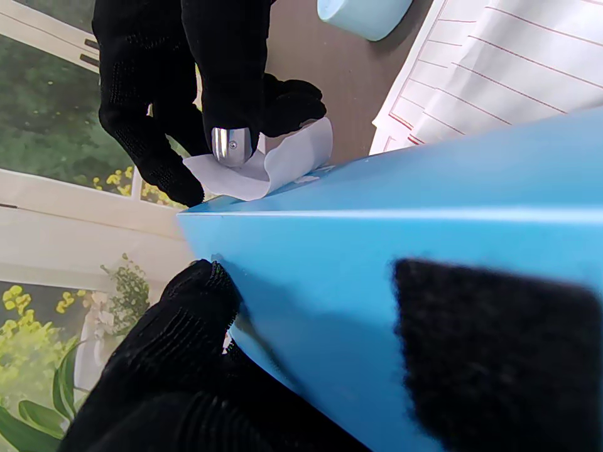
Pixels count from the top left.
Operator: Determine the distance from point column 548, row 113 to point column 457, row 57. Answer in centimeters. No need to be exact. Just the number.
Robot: 6
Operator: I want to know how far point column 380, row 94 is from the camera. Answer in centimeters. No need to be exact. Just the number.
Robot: 35
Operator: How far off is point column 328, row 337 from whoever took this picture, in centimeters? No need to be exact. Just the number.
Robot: 7
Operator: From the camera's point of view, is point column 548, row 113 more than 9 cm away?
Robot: yes
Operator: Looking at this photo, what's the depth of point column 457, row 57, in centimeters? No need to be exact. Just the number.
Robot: 23
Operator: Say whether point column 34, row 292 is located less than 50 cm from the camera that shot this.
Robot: yes
